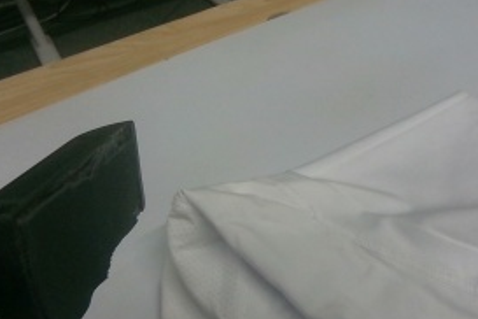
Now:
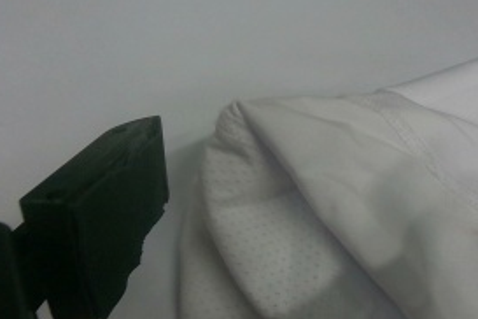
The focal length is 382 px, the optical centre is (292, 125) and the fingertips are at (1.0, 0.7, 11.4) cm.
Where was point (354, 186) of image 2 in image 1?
[254, 228]
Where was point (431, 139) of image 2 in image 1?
[312, 197]
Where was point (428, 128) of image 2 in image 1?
[310, 191]
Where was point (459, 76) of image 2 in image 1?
[341, 154]
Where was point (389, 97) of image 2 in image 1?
[287, 175]
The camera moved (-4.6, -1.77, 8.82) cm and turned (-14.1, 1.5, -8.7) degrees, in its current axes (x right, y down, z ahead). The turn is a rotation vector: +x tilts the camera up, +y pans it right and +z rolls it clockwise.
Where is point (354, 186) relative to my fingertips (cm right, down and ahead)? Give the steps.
Same point in image 1: (254, 228)
Lens distortion: small
Without the rotation = (254, 228) rotated by (14.1, -1.5, 8.7) degrees = (238, 125)
Shift in x = 238 - 354 = -116 px
Pixels from centre = 238 - 292 = -54 px
Depth = (focal length * move right - pixels from centre * move ahead) / shift = (382 * (-4.6) - (-54) * 8.82) / (-116) = (-1757.2 - (-476.28)) / (-116) = -1280.92 / (-116) = 11.0 cm
Right of the camera = (x - centre x) * depth / focal length = (354 - 292) * 11.0 / 382 = 1.8 cm
Down from the camera = (y - centre y) * depth / focal length = (186 - 125) * 11.0 / 382 = 1.8 cm
From the fingertips = (right, down, depth) - fingertips = (1.8, 1.8, 11.0) - (1.0, 0.7, 11.4) = (0.8, 1.1, -0.4) cm
Is that point where the fingertips would close? yes
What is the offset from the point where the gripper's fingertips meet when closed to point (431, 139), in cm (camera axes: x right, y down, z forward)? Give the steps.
Same point in image 1: (312, 197)
Lens distortion: small
Without the rotation = (312, 197) rotated by (14.1, -1.5, 8.7) degrees = (298, 104)
Shift in x = 298 - 431 = -133 px
Pixels from centre = 298 - 292 = 6 px
Depth = (focal length * move right - pixels from centre * move ahead) / shift = (382 * (-4.6) - 6 * 8.82) / (-133) = (-1757.2 - 52.92) / (-133) = -1810.12 / (-133) = 13.6 cm
Right of the camera = (x - centre x) * depth / focal length = (431 - 292) * 13.6 / 382 = 4.9 cm
Down from the camera = (y - centre y) * depth / focal length = (139 - 125) * 13.6 / 382 = 0.5 cm
From the fingertips = (right, down, depth) - fingertips = (4.9, 0.5, 13.6) - (1.0, 0.7, 11.4) = (3.9, -0.2, 2.2) cm
Is that point where the fingertips would close? no
